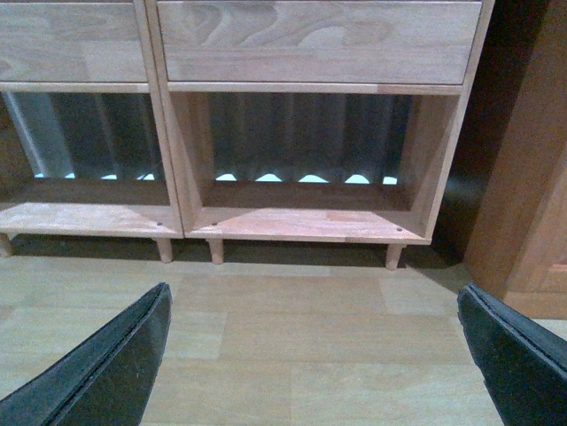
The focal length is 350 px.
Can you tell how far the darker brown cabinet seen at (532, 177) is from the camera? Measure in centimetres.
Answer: The depth is 67.1 cm.
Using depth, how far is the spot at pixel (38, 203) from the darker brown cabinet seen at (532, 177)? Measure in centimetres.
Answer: My estimate is 122.3 cm.
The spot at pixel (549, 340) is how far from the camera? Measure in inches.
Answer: 3.0 in.
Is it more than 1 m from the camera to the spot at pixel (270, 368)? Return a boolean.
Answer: false
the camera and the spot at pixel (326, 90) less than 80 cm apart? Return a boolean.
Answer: true
